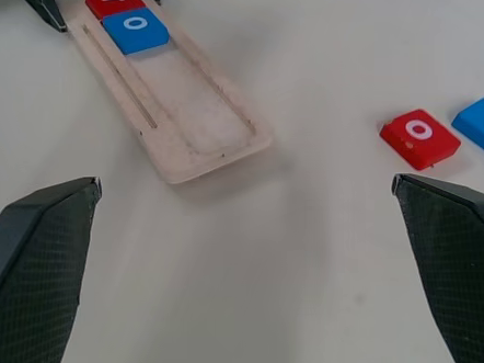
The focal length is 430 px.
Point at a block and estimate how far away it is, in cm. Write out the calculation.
Position in the image: (415, 135)
Edge pixels: (397, 117), (442, 159)
Size in pixels = √((442 − 397)² + (159 − 117)²) = 62 px
Real size ≈ 3.3 cm
Depth = focal length × real size ÷ size in pixels = 430 × 3.3 ÷ 62 = 22.9 cm
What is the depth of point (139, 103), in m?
0.234
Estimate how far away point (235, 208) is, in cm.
20.2
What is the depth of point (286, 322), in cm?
17.0
